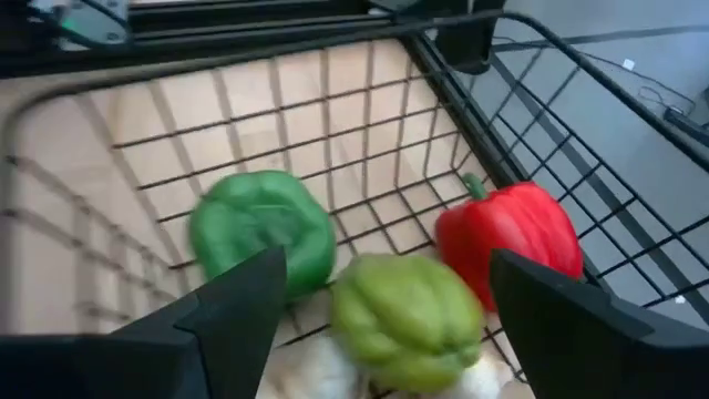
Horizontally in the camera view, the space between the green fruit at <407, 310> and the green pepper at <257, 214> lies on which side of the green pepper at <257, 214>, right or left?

right

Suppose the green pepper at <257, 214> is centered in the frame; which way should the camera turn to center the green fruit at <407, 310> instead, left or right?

right

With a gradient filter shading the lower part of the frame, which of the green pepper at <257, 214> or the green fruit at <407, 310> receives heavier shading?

the green fruit

